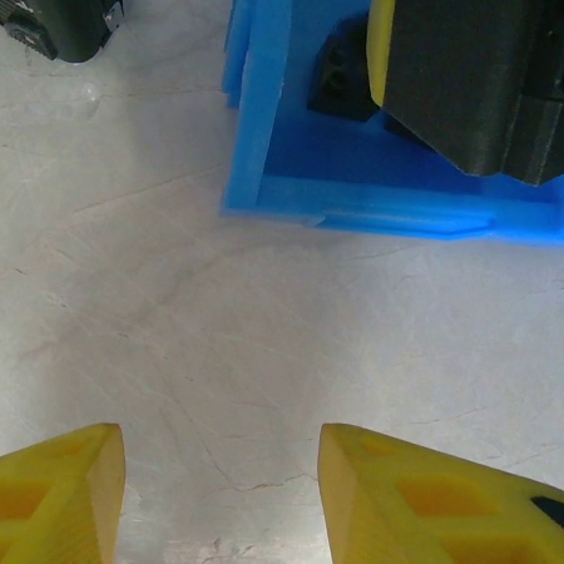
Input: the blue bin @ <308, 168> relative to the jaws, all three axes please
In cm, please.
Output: Right 4.6 centimeters, up 0.7 centimeters and forward 17.8 centimeters
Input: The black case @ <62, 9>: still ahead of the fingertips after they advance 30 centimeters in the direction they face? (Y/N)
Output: N
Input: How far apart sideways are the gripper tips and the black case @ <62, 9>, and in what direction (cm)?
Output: Left 5.9 centimeters
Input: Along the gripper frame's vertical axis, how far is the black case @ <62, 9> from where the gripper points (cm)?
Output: Up 7.8 centimeters
